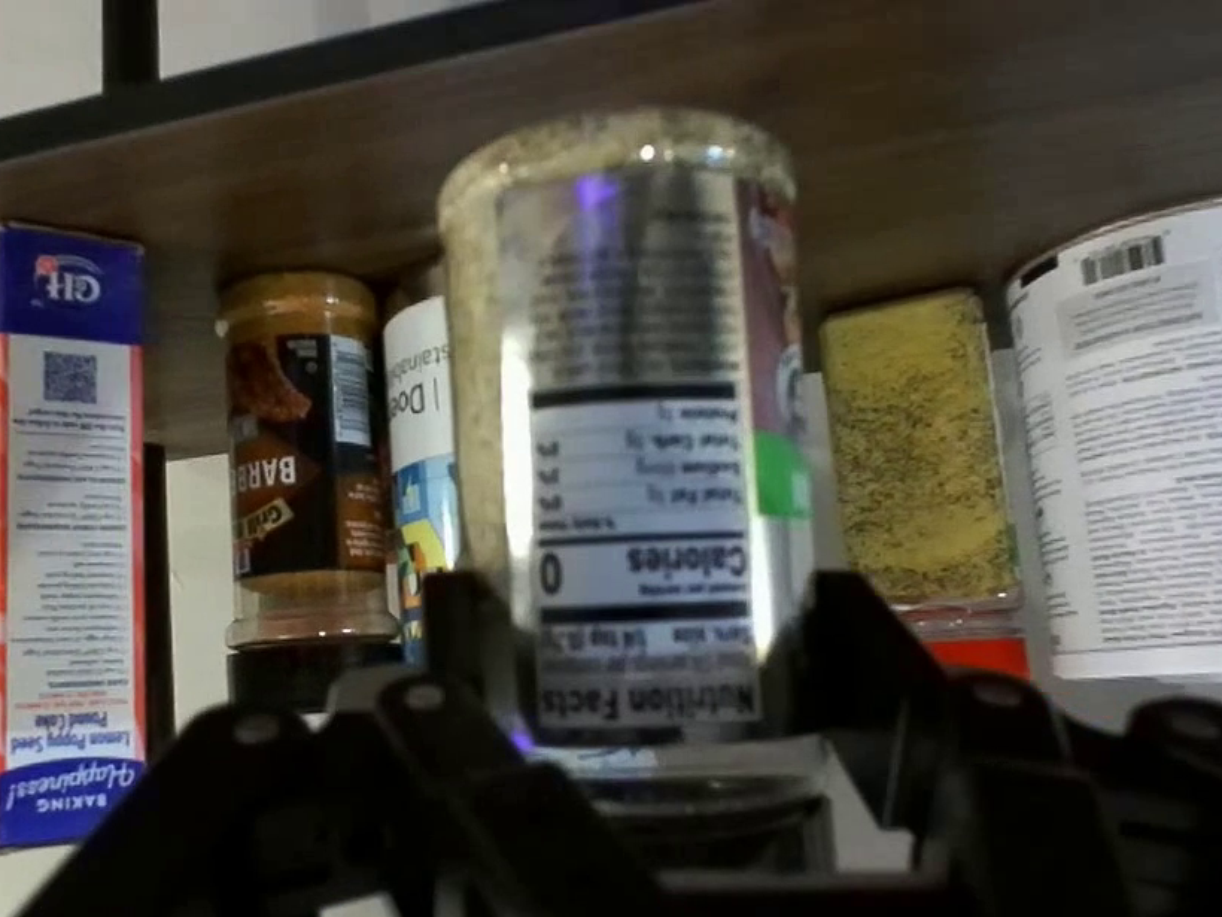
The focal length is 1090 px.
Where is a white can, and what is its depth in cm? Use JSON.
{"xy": [1206, 434], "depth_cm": 29.5}
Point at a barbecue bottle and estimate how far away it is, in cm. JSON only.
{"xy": [307, 462], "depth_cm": 33.6}
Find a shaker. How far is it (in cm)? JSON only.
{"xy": [640, 446], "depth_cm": 14.4}
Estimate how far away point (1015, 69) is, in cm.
25.6
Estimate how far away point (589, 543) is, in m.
0.144
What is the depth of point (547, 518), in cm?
14.7
